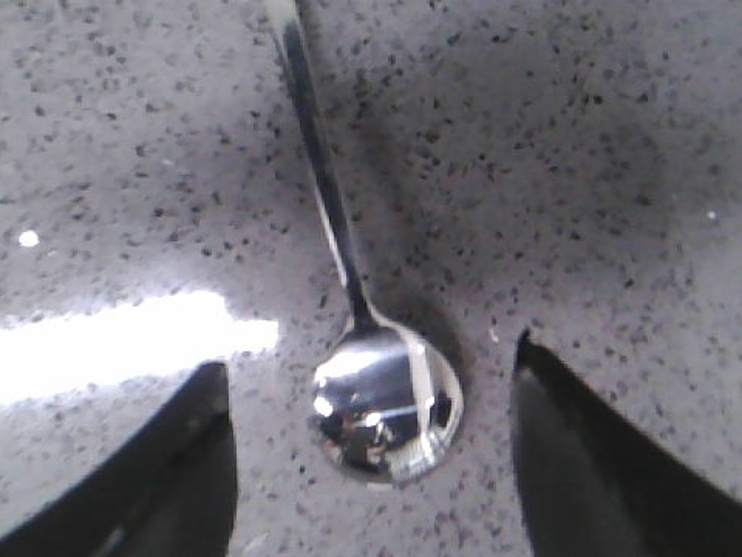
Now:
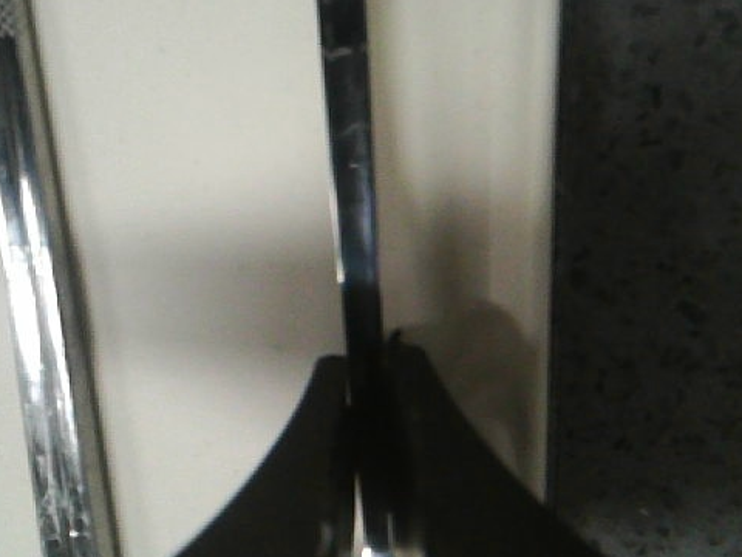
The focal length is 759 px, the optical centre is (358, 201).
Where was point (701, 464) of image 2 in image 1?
out of view
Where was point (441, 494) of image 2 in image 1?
on the gripper
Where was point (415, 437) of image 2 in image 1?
on the gripper
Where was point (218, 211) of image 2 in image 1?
out of view
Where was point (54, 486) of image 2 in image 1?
out of view
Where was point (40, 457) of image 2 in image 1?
out of view
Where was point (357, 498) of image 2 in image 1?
on the gripper
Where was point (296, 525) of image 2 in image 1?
on the gripper
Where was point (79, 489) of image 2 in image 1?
out of view
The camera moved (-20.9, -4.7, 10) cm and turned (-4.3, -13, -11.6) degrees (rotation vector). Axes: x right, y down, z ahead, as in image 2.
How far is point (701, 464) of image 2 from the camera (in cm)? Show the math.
Match in image 1: out of view, so can't triangulate
Depth: about 12.1 cm
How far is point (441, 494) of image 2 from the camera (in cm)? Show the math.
Match in image 1: it moves with the camera, so can't triangulate
Depth: about 7.6 cm
